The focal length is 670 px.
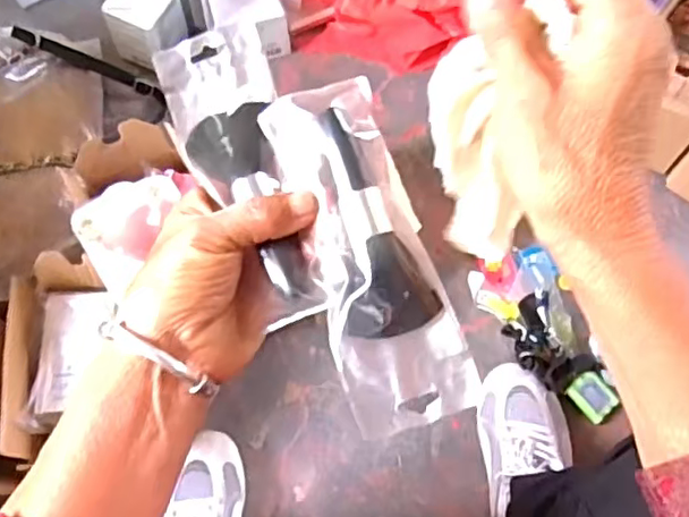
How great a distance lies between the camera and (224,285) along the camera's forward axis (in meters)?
0.300

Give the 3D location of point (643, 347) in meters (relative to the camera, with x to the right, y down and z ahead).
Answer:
(0.113, 0.034, 0.248)

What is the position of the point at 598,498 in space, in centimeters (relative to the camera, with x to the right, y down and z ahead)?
(14.7, 13.8, 38.1)

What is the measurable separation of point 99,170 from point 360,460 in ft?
1.412

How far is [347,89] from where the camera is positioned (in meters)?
0.316

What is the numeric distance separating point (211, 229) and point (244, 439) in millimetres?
506

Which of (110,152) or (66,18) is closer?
(110,152)

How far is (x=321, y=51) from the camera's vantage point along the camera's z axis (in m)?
0.950

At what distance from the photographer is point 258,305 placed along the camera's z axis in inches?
12.75

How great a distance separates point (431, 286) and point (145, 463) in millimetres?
144

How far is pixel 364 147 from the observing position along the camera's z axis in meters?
0.309

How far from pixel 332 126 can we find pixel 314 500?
21.09 inches

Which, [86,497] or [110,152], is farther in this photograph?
[110,152]

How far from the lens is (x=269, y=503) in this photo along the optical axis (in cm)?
72.9

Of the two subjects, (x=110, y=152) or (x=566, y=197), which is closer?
(x=566, y=197)

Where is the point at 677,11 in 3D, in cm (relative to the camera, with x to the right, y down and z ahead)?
(41.9, -31.1, 82.5)

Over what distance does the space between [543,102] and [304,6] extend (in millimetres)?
790

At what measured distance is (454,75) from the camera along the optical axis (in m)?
0.264

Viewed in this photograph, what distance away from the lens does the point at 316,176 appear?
1.018ft

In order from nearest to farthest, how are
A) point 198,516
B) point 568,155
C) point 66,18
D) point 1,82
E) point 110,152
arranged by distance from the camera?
1. point 568,155
2. point 198,516
3. point 110,152
4. point 1,82
5. point 66,18

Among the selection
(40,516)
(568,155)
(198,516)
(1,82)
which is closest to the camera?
(568,155)

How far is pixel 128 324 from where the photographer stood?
294mm

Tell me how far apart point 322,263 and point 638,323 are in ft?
0.454
